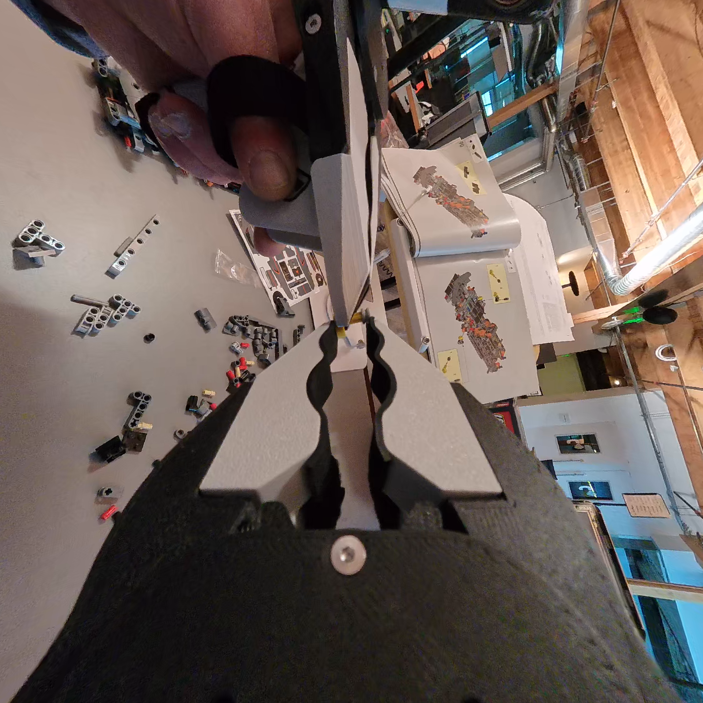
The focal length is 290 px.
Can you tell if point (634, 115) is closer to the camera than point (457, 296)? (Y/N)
N
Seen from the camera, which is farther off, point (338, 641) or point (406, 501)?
point (406, 501)
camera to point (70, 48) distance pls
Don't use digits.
one hundred forty millimetres
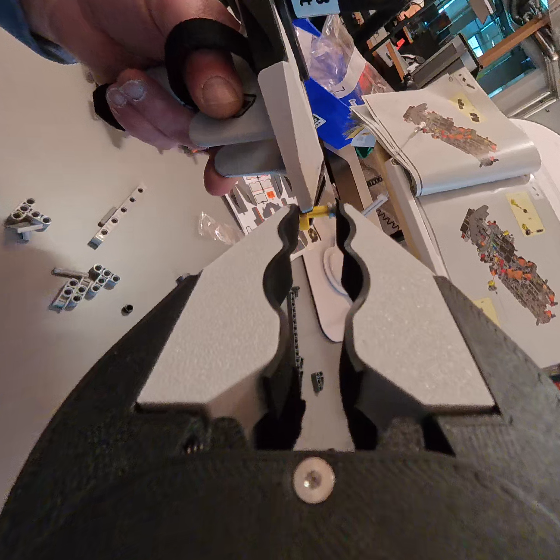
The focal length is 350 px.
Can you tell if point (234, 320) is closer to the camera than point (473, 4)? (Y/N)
Y
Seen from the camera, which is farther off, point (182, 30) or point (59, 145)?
point (59, 145)
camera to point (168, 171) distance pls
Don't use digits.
four hundred four millimetres
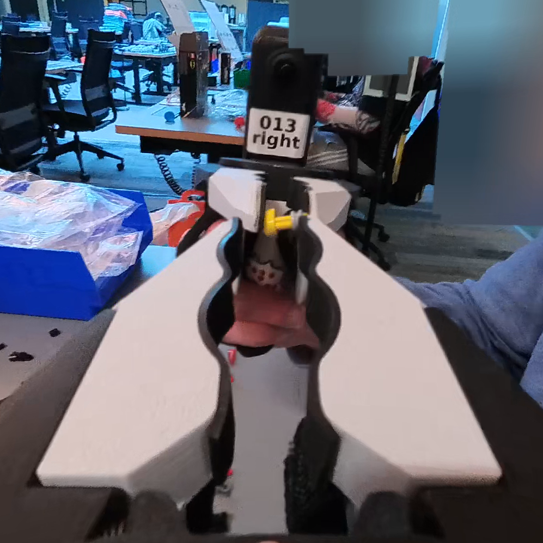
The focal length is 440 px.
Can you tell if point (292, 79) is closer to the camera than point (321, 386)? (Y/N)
N
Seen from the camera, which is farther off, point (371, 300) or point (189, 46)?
point (189, 46)
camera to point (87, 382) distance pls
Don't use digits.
seventy-seven millimetres
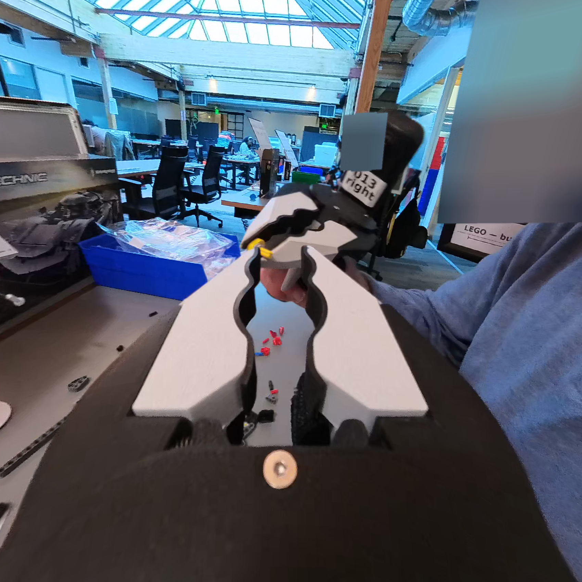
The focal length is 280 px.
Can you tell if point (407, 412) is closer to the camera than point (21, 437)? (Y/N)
Y
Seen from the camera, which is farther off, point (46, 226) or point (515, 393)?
point (46, 226)
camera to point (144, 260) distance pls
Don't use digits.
five hundred forty-eight millimetres
